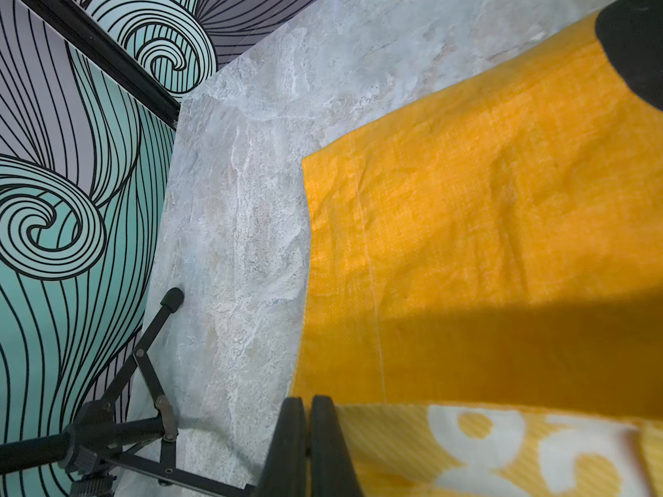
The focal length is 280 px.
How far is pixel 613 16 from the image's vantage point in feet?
0.471

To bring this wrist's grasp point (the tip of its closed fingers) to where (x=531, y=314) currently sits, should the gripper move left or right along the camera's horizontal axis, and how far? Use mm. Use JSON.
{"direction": "right", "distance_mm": 93}

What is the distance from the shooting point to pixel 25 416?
22.9 cm

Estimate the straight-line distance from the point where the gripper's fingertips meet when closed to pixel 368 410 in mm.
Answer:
24

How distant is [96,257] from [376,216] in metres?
0.340

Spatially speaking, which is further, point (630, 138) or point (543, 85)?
point (543, 85)

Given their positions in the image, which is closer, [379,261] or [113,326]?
[379,261]

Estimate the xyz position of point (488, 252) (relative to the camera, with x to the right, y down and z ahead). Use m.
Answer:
(0.076, 0.002, 0.143)

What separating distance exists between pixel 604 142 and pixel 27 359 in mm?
443

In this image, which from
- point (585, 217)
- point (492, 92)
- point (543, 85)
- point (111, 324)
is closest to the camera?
point (585, 217)

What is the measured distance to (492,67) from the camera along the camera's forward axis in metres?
0.207

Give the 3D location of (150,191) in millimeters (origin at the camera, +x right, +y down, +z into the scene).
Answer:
(-275, -80, 399)

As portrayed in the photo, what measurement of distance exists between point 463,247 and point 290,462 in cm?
12.5

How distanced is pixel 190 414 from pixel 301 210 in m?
0.182

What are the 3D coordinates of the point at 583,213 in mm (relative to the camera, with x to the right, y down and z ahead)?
(105, -14, 126)

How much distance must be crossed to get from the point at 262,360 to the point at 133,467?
0.315 ft

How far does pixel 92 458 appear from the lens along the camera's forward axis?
0.155 meters

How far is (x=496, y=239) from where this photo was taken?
14.2cm

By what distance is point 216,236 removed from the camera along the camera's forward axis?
11.02 inches

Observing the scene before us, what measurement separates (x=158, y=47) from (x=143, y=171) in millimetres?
171

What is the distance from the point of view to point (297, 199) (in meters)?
0.248

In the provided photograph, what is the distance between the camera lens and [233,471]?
0.185 m

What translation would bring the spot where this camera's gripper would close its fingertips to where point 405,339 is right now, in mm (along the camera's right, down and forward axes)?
(47, -5, 57)

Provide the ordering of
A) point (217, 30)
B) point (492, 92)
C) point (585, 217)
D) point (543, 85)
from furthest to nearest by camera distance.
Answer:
point (217, 30) > point (492, 92) > point (543, 85) > point (585, 217)

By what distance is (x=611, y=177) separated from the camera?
125mm

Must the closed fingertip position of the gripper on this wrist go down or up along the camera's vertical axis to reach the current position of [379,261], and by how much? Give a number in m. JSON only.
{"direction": "up", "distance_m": 0.043}

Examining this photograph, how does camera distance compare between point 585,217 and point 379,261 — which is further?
point 379,261
